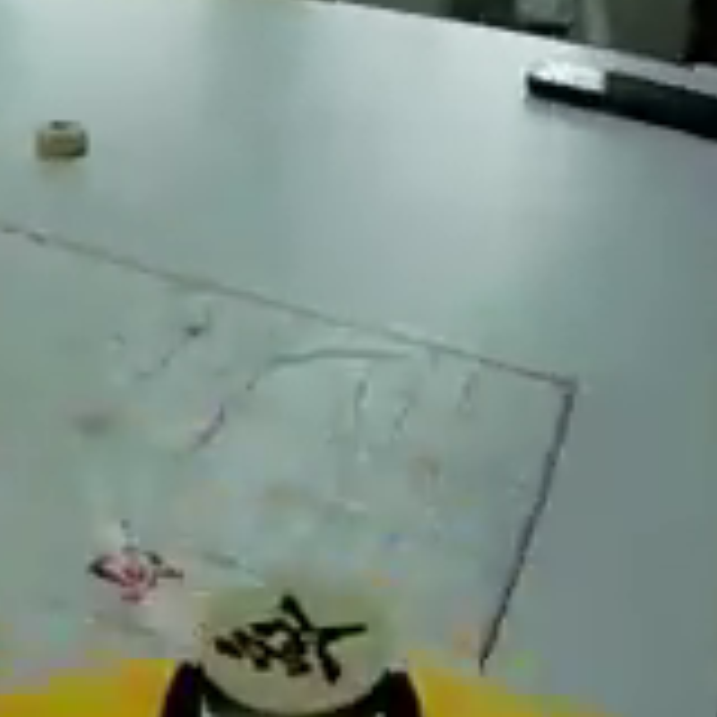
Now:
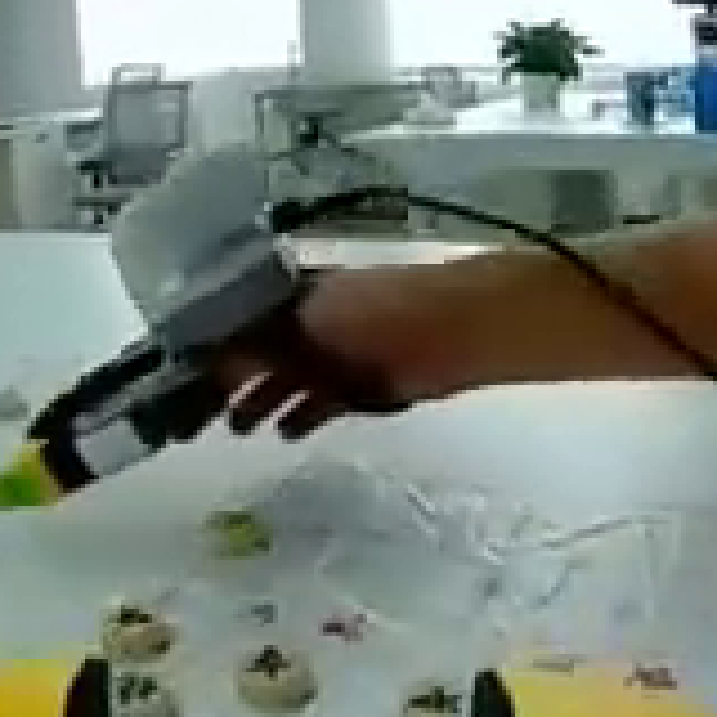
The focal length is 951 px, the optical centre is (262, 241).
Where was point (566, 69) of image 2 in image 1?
out of view
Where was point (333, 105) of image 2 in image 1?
out of view
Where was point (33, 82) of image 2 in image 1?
out of view
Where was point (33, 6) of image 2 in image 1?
out of view
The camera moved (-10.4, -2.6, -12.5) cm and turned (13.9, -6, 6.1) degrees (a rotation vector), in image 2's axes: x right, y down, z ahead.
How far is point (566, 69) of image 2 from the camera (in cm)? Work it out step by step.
Match in image 1: out of view, so can't triangulate
Estimated depth ≈ 322.4 cm
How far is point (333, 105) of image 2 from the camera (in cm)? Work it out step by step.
Match in image 1: out of view, so can't triangulate
Estimated depth ≈ 485.0 cm
